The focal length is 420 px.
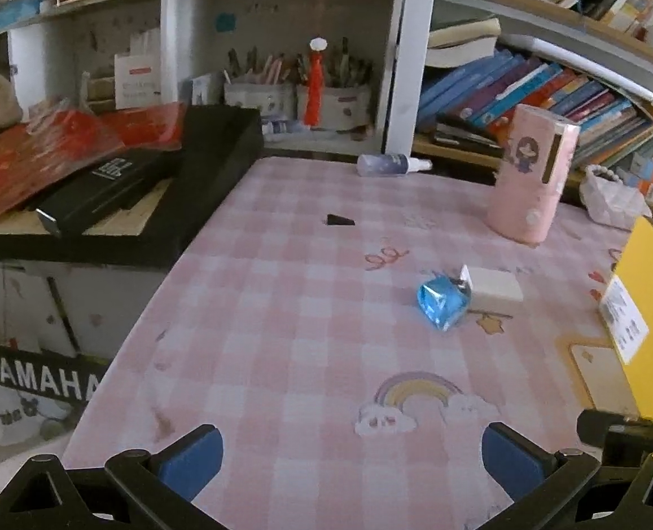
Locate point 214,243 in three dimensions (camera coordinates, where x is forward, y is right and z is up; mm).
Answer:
(428, -115, 24)

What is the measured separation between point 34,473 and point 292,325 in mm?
263

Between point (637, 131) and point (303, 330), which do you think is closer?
point (303, 330)

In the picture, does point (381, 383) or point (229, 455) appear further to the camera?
point (381, 383)

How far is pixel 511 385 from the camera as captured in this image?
28.8cm

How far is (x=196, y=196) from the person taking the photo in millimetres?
470

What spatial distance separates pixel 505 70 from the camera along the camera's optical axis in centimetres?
62.5

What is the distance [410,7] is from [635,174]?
51.3cm

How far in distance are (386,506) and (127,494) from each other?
0.585 ft

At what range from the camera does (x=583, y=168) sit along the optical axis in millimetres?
679

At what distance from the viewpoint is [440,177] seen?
645mm

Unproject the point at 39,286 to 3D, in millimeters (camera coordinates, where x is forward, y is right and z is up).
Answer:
(932, -763, -26)

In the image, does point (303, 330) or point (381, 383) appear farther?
point (303, 330)

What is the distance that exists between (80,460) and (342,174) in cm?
50.4

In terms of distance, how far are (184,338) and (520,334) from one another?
281mm

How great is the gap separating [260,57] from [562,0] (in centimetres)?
57.3

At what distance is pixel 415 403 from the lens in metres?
0.27

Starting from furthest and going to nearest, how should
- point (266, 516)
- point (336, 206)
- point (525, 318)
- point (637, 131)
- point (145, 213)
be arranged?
1. point (637, 131)
2. point (336, 206)
3. point (145, 213)
4. point (525, 318)
5. point (266, 516)

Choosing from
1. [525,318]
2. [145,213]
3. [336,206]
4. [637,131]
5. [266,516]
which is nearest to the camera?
[266,516]

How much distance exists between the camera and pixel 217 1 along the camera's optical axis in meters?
0.78

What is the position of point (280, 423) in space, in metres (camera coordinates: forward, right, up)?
(0.250, -0.030, -0.098)

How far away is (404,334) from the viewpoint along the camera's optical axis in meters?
0.33

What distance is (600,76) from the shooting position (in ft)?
1.91
